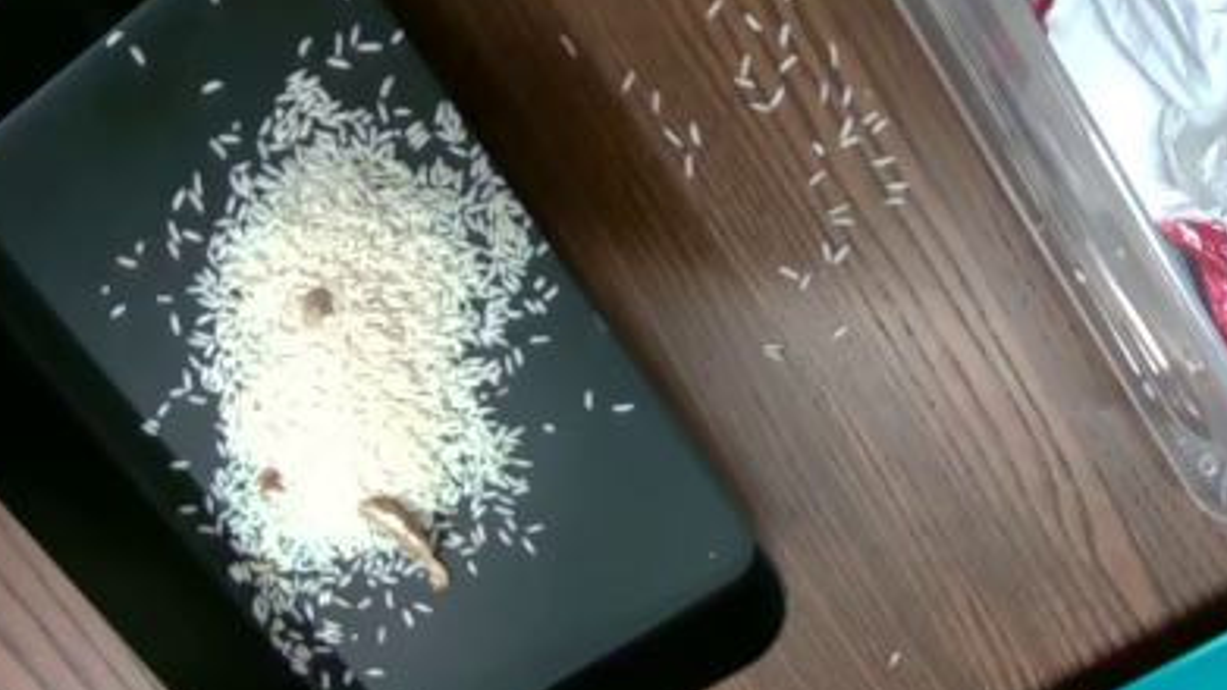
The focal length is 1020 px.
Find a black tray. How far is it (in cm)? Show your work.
Pixel: (644, 534)
Endpoints: (71, 575), (517, 198)
Apparent size = √((517 - 71)² + (575 - 198)²) = 584 px
Actual size ≈ 18.3 cm
Distance = focal length × actual size / apparent size = 1020 × 18.3 / 584 = 32.0 cm
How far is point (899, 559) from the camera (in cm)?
33.8
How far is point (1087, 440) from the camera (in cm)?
32.3
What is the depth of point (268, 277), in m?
0.317
